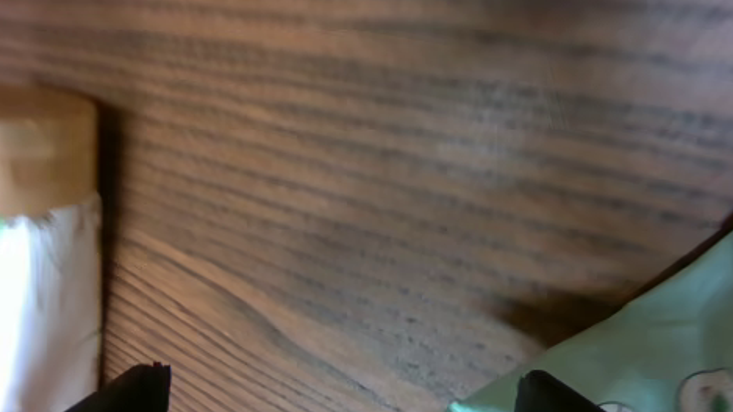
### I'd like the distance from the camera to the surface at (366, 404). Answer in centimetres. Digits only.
15.0

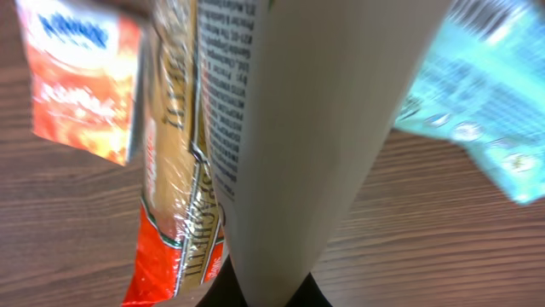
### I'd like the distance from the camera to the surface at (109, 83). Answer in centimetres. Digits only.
12.4

